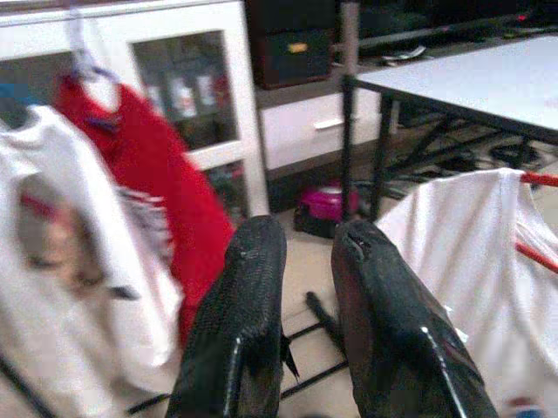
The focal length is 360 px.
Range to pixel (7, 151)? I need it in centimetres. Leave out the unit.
37.6

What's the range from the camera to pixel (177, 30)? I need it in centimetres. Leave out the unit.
83.8

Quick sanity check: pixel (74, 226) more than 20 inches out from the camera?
Nope.

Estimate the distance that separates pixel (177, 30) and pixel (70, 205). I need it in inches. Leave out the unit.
24.6

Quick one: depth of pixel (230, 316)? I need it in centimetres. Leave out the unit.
6.1

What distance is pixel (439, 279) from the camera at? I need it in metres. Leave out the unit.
0.397

